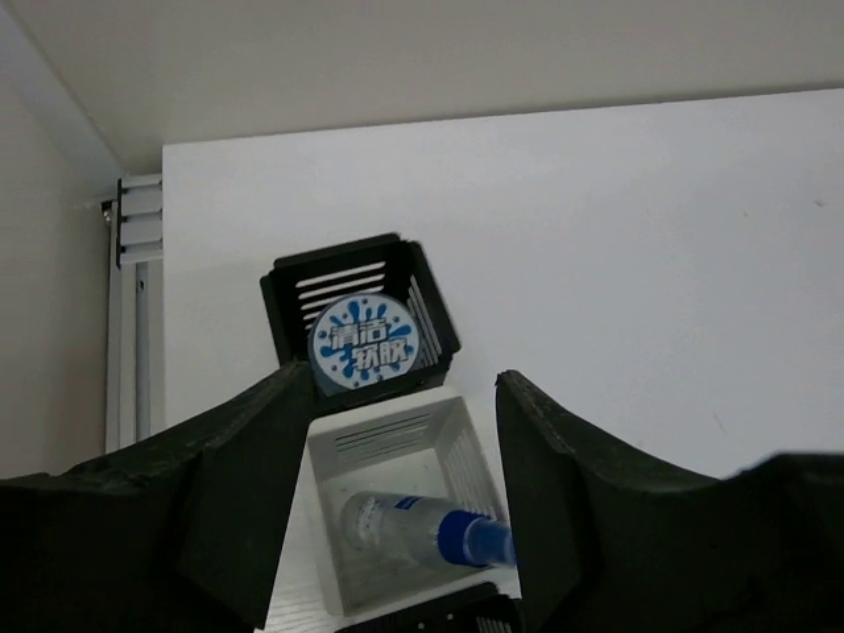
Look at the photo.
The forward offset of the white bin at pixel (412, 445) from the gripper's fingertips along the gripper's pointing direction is 6 cm.
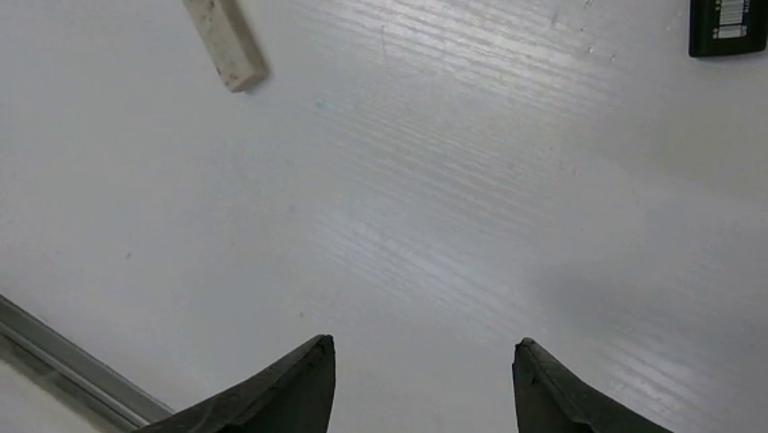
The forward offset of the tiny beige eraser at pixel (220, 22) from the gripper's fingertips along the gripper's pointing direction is 18 cm.
